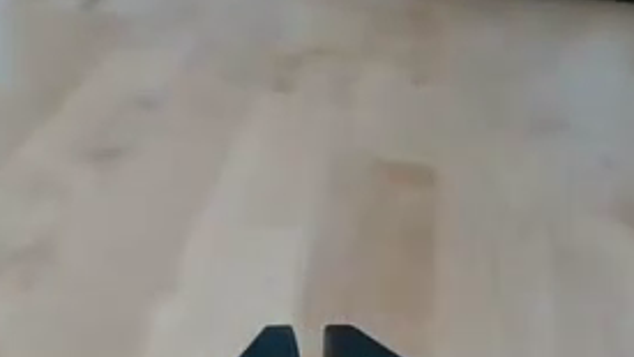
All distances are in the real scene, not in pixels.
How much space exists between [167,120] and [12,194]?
0.297ft

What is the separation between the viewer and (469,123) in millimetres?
398

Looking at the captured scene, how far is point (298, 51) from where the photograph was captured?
451 millimetres

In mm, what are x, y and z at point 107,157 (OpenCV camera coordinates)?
(-96, -9, 333)

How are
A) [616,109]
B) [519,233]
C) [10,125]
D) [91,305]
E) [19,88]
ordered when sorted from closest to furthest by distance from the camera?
1. [91,305]
2. [519,233]
3. [10,125]
4. [19,88]
5. [616,109]

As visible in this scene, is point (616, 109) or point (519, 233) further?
point (616, 109)

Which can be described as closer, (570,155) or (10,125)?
(10,125)

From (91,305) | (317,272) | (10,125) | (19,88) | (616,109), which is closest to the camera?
(91,305)

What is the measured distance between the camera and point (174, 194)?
31.5 cm

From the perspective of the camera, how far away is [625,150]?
0.389 metres

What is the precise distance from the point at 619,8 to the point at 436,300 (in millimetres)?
376

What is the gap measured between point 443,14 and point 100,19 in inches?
9.00

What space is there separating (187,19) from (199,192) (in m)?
0.193

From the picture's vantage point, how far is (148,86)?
0.395 meters

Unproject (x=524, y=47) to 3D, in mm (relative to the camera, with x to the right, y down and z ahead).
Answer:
(128, -82, 490)

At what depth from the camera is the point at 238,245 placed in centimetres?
29.1

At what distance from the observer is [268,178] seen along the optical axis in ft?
1.094

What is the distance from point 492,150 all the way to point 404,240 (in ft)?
0.304

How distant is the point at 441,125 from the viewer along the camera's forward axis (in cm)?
39.3

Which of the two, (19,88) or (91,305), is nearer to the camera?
(91,305)

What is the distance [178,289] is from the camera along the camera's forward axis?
265 mm

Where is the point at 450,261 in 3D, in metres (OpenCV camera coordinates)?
(0.051, 0.033, 0.298)

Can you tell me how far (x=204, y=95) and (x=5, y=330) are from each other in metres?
0.188
